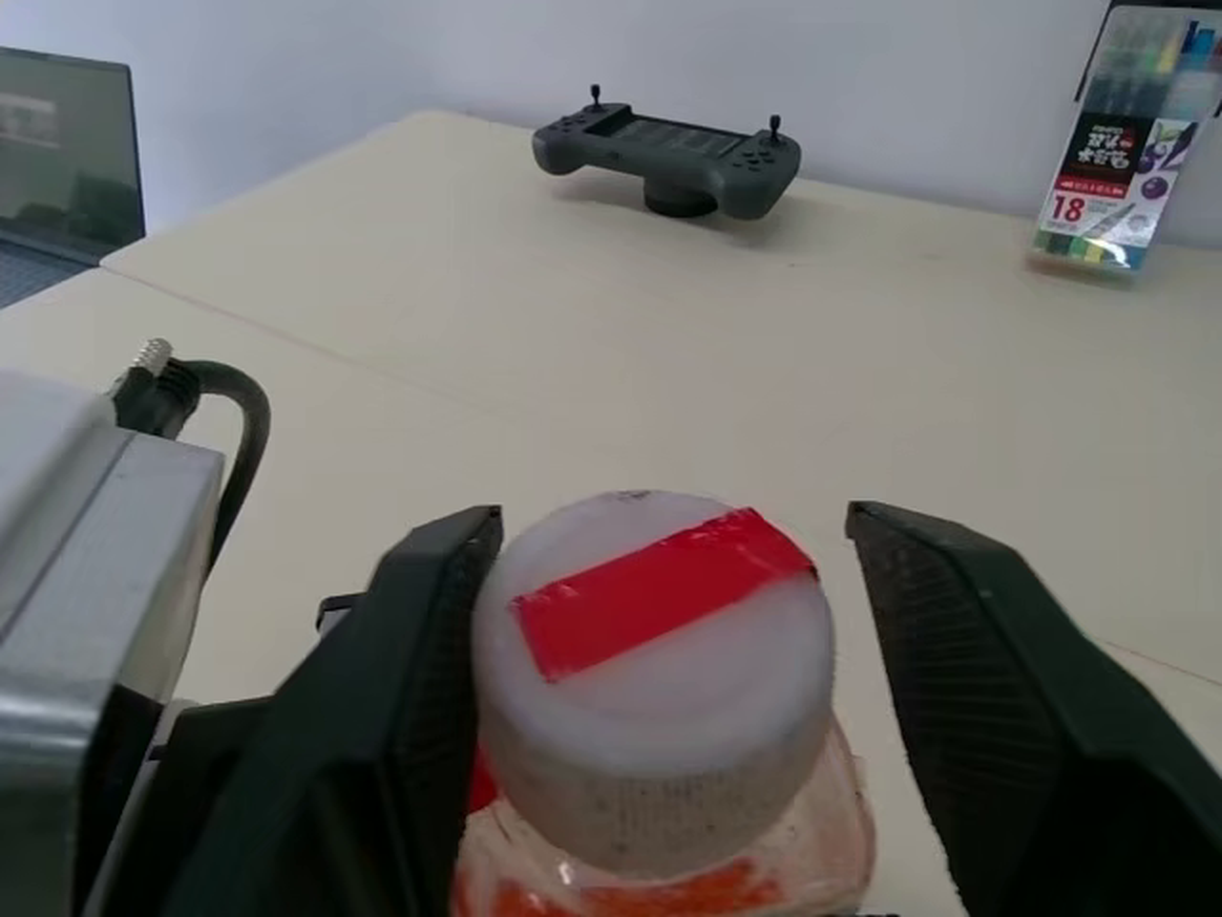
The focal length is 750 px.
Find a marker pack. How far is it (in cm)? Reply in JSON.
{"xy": [1129, 146], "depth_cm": 46.1}
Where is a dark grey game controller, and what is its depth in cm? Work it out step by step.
Position in the image: (667, 157)
Opposite edges: (533, 135), (793, 178)
Size in the image = sqrt((793 - 533)**2 + (178 - 135)**2) = 264 px
Real size ~ 20.8 cm
Depth = focal length * real size / size in the image = 750 * 20.8 / 264 = 59.1 cm
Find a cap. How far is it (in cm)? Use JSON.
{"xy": [650, 667], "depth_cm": 7.5}
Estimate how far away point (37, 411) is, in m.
0.085
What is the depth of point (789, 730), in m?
0.073
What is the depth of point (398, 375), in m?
0.450
